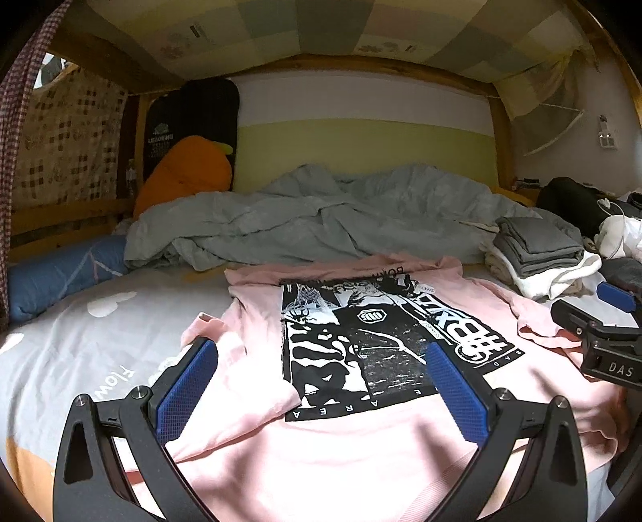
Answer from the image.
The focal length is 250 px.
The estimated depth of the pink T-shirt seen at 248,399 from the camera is 6.1 inches.
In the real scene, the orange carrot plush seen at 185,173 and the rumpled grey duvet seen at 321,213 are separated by 24.0 inches, point to point.
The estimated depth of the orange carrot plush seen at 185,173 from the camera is 32.3 inches.
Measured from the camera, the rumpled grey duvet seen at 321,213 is 25.7 inches away.
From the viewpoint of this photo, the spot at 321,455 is 4.6 inches away.
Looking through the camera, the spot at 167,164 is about 32.0 inches away.
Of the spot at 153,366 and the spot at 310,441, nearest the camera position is the spot at 310,441.
